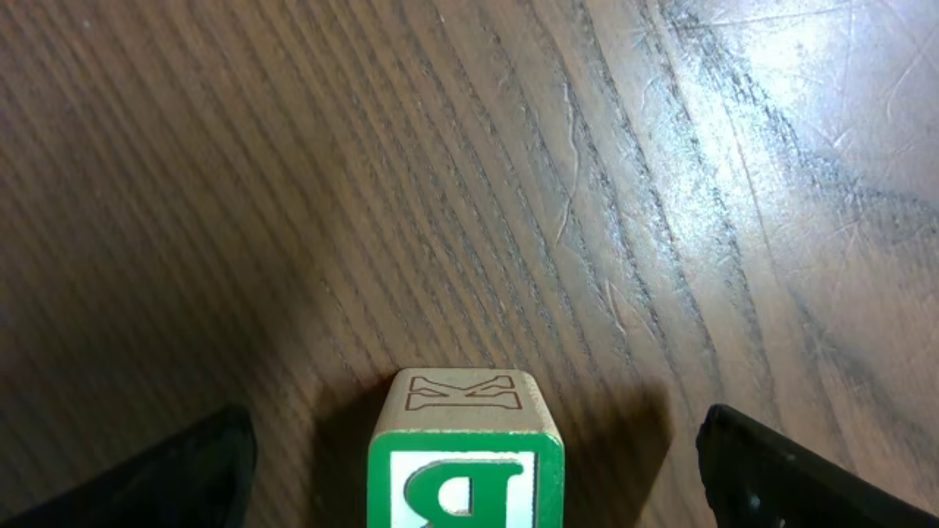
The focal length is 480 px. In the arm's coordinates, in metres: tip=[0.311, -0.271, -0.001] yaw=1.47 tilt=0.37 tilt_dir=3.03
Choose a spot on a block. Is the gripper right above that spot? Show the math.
Block: pixel (467, 446)
Spot straight below the gripper: (468, 433)
Gap right in the image: about 0.000 m
Gap up in the image: about 0.008 m (measured parallel to the ground, though from here the point appears below the landing spot)
Image right, in the arm's axes = (cos(yaw), sin(yaw)) = (cos(1.47), sin(1.47)) = (0.101, 0.995)
Image up, in the arm's axes = (-sin(yaw), cos(yaw)) = (-0.995, 0.101)
Move = gap right * image right + gap up * image up = 0.000 * (0.101, 0.995) + 0.008 * (-0.995, 0.101) = (-0.008, 0.001) m
Goal = tip + move = (0.311, -0.271) + (-0.008, 0.001) = (0.303, -0.270) m
Length of the move = sqrt((-0.008)^2 + 0.001^2) = 0.008 m
Lined up (within 0.02 m)? 0.008 < 0.02, so yes
